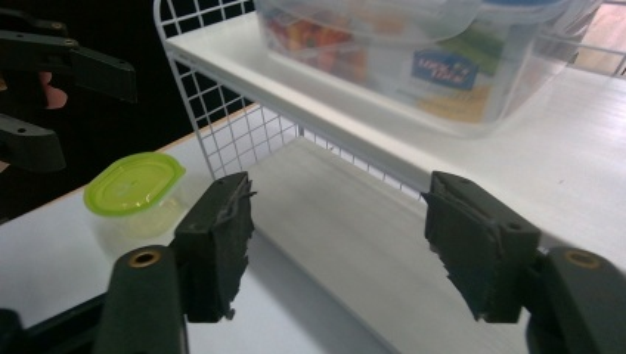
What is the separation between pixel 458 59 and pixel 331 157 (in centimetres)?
31.6

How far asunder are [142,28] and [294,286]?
41.93 inches

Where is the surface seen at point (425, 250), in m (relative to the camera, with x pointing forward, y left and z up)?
(0.331, -0.117, -0.076)

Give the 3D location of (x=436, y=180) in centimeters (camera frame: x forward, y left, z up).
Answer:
(9.7, -3.7, -0.1)

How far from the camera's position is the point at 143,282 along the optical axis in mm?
60

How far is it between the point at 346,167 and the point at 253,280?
190 millimetres

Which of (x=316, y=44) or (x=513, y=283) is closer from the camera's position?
(x=513, y=283)

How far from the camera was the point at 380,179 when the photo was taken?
41.2 cm

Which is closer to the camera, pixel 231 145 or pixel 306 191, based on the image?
pixel 306 191

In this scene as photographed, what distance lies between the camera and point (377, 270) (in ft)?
1.043

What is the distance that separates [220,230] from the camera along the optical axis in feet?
0.246

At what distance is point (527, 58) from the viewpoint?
5.19 inches

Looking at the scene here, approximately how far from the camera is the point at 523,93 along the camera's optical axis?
6.27 inches

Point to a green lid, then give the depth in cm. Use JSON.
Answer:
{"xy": [135, 183], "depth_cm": 36.9}

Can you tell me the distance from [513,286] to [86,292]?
400 millimetres

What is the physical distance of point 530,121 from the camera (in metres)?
0.164

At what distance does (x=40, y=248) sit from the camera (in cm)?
38.3

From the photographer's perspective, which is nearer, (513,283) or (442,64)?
(513,283)

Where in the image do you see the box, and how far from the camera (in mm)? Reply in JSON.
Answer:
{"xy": [412, 50], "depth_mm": 148}
